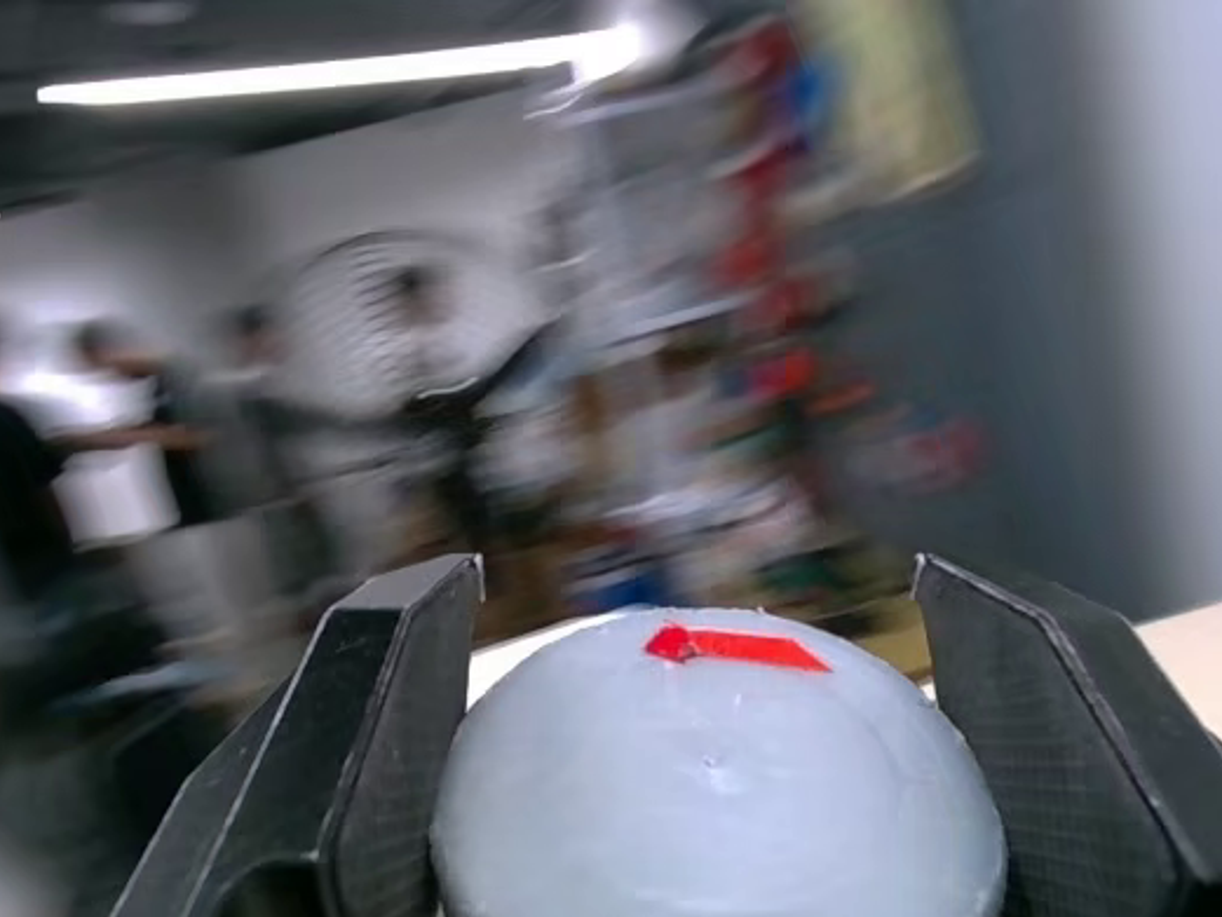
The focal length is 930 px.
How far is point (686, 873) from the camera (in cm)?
6.6
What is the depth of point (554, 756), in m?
0.077
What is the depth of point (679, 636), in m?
0.091
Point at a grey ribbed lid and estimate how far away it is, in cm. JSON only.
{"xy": [721, 873], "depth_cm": 6.6}
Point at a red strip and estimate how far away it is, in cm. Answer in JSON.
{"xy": [674, 643], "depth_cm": 8.9}
